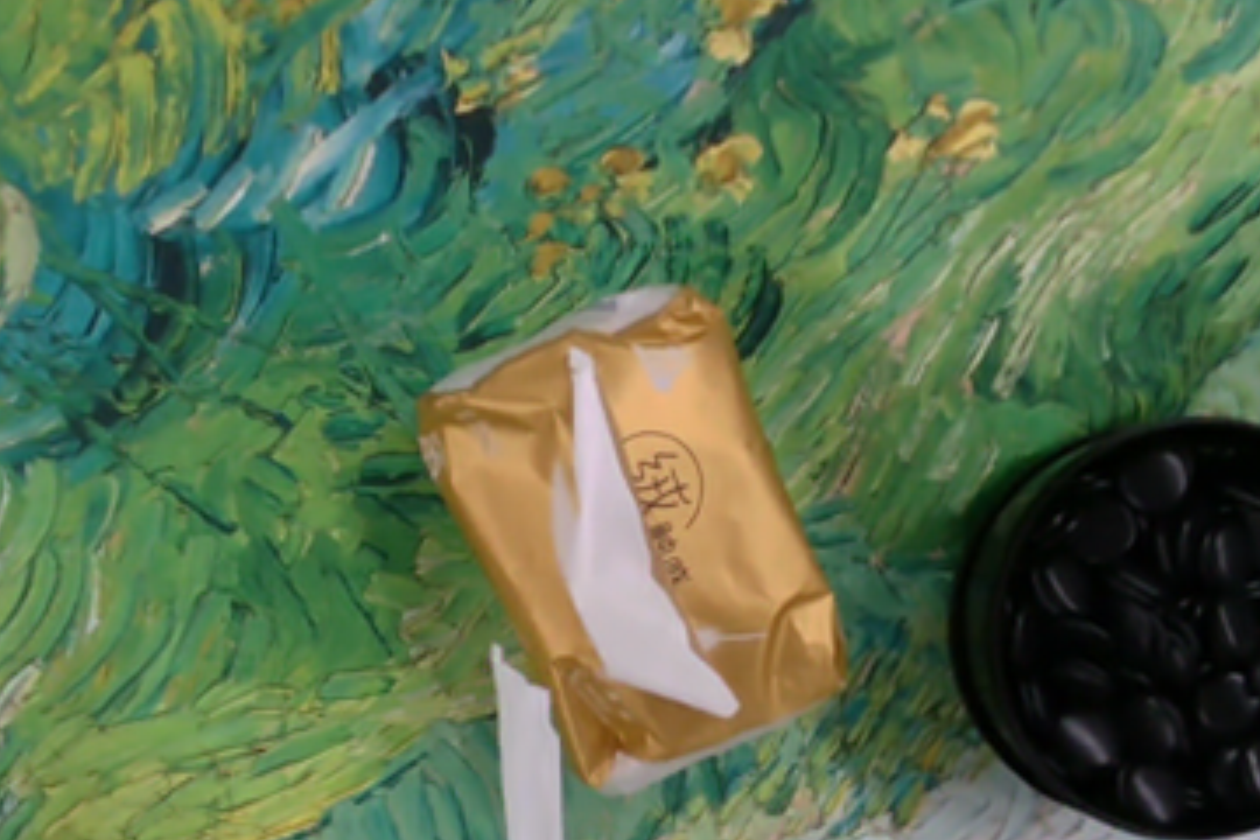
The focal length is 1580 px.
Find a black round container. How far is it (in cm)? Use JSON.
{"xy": [1177, 624], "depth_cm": 48.1}
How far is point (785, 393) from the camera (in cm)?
51.3
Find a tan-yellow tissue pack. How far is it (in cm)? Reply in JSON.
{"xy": [596, 449], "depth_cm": 44.3}
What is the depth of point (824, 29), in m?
0.506
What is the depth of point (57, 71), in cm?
49.2
